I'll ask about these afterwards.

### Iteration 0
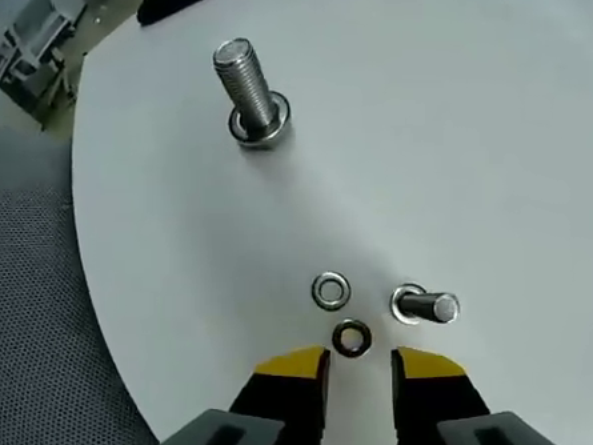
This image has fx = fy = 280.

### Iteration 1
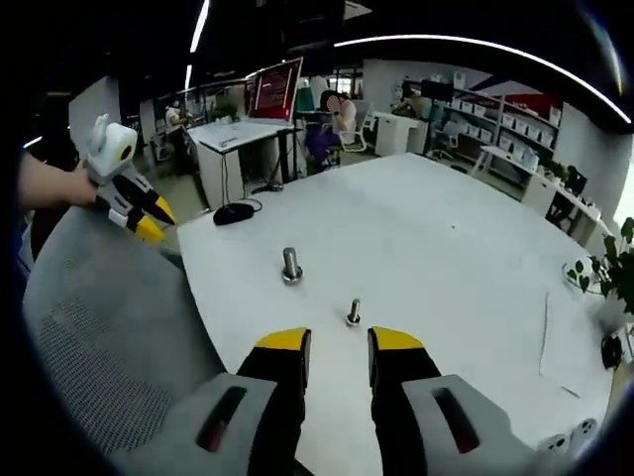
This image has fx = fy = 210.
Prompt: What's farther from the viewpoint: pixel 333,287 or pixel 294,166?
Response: Pixel 294,166.

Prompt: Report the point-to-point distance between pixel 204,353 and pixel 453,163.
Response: 4645 mm.

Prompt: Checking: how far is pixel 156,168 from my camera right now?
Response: 3185 mm.

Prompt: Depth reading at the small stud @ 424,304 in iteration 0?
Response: 81 mm.

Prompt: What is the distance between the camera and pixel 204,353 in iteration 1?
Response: 238 mm.

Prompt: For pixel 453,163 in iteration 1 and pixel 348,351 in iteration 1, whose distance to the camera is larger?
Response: Pixel 453,163 in iteration 1.

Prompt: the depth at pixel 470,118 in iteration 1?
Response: 3542 mm.

